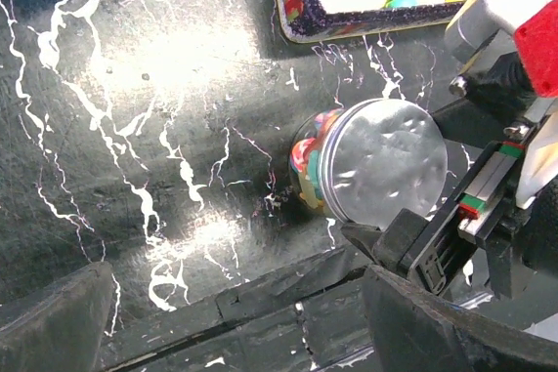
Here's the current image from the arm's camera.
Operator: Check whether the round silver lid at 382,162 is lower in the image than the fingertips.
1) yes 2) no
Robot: 2) no
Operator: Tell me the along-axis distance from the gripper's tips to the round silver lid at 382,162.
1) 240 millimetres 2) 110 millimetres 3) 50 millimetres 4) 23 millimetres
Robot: 2) 110 millimetres
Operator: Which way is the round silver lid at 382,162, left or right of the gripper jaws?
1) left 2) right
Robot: 2) right
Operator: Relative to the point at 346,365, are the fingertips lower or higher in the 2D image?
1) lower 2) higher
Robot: 2) higher
